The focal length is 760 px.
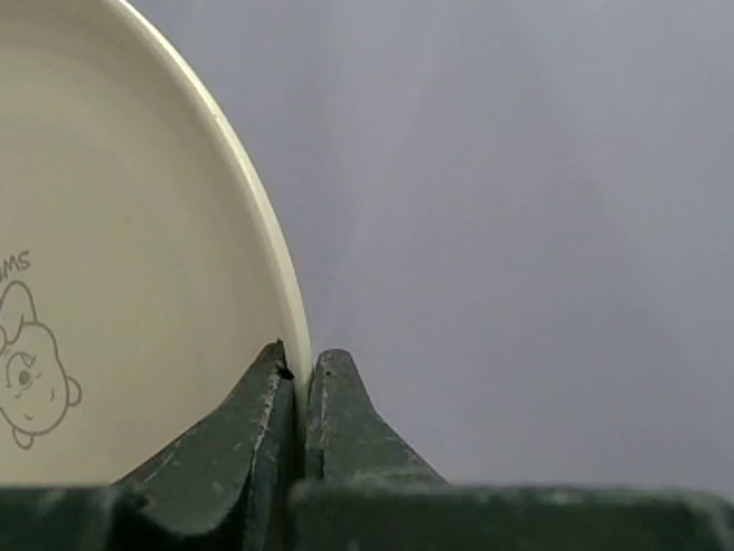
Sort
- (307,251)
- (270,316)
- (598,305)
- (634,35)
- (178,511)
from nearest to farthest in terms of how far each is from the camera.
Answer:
(178,511) < (270,316) < (634,35) < (598,305) < (307,251)

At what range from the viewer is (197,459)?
3.43 inches

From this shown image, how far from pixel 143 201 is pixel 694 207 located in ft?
1.978

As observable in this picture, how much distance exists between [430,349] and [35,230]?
62.3cm

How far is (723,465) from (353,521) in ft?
2.508

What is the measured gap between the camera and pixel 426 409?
78.5cm

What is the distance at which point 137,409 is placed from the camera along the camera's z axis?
0.169 meters

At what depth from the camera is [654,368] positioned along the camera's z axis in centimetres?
70.4

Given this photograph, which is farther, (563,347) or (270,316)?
(563,347)

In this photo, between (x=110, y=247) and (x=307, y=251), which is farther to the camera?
(x=307, y=251)

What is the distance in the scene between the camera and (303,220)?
0.780 m

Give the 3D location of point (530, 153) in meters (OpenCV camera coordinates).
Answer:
(0.148, -0.111, 0.693)

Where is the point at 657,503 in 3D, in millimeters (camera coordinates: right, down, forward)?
(13, 10, 35)

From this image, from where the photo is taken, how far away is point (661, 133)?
655 millimetres

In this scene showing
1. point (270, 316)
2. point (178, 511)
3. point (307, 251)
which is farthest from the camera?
point (307, 251)

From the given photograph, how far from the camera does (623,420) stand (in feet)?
2.376

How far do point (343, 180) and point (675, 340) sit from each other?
1.128 ft

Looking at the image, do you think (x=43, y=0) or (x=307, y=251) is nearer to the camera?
(x=43, y=0)

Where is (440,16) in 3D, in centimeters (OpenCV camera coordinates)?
(6.6, -23.5, 68.9)

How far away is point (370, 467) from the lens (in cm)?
8.6

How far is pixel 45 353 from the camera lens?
172mm

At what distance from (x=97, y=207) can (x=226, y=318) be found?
0.123ft

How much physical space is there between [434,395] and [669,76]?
1.214ft
